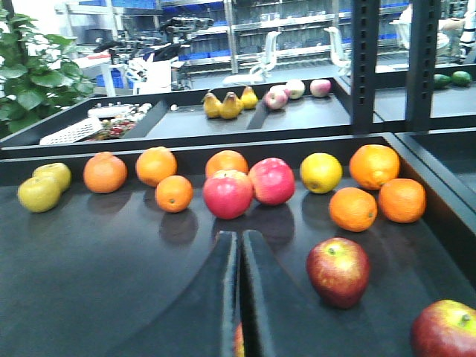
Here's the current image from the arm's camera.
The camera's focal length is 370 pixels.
> I'm teleoperating. How do I nudge the gripper in its own frame to get to the apple at (448,332)? [metres] Return JSON. Use signs: + is right and up and forward.
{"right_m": 0.190, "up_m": -0.188, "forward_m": 0.161}
